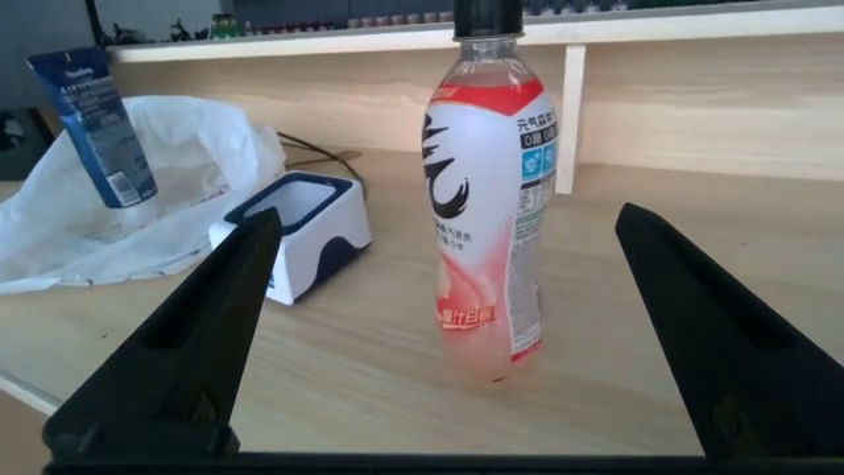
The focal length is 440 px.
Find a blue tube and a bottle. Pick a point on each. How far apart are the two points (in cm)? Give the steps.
Blue tube: at (74, 77), depth ≈ 48.1 cm
Bottle: at (491, 120), depth ≈ 18.9 cm
Offset across the image ≈ 43.2 cm
Depth offset = 48.1 - 18.9 = 29.2 cm
Straight-line distance = sqrt(offset across the image^2 + depth offset^2) = sqrt(43.2^2 + 29.2^2) = 52.1 cm
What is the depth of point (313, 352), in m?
0.319
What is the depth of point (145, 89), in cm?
92.8
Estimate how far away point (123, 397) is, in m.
0.066
